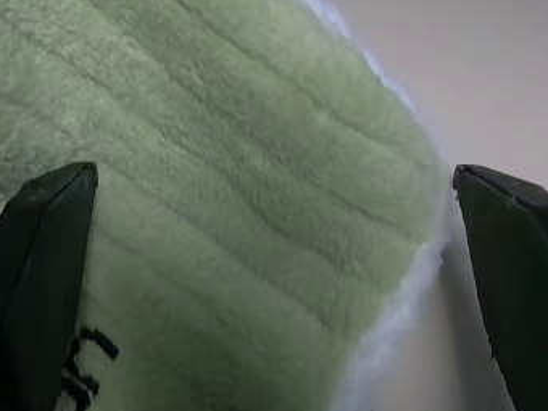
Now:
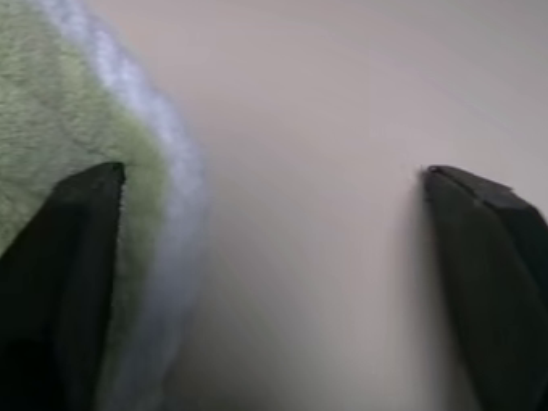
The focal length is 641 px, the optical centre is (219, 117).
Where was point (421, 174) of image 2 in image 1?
moved
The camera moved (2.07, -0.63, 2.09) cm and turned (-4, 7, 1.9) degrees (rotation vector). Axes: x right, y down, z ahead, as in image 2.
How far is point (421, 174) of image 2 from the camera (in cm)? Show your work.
Match in image 1: it moved, so can't triangulate
Estimated depth ≈ 13.3 cm
